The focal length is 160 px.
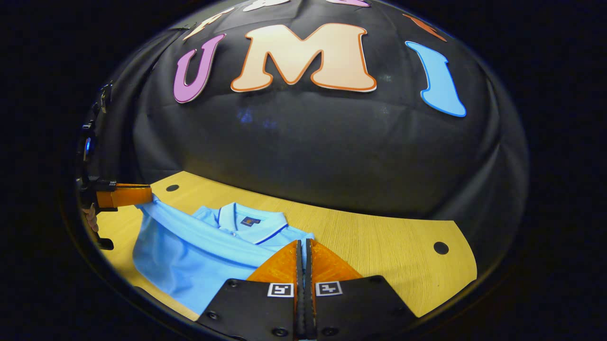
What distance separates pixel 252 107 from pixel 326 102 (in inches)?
7.43

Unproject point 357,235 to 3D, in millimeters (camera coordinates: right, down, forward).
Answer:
(119, 154, 297)

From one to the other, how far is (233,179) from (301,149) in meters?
0.255

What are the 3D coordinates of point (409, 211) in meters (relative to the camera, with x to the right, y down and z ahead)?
(0.308, 0.123, 0.355)

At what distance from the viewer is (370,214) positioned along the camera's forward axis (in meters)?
0.391

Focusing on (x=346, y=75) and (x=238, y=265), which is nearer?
(x=238, y=265)

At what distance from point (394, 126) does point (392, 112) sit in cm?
3.5

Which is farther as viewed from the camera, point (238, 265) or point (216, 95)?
point (216, 95)

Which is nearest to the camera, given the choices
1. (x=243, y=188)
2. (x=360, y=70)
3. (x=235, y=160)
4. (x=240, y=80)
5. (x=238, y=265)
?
(x=238, y=265)

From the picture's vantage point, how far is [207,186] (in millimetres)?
465

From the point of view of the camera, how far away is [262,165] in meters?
0.404

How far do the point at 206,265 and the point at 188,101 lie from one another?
1.737ft

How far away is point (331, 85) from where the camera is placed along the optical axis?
0.283m

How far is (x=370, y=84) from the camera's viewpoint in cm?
26.1

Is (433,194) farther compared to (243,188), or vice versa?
(243,188)

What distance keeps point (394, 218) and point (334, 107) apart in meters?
0.360

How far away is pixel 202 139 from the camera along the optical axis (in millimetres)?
396

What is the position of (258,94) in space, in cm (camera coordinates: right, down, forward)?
(-11.6, -23.1, 32.1)

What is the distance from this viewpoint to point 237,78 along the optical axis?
29.9 cm

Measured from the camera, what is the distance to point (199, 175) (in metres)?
0.502

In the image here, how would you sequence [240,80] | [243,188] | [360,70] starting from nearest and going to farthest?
1. [360,70]
2. [240,80]
3. [243,188]

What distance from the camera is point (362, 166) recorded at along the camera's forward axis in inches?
13.46

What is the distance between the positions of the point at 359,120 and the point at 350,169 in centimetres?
13.5
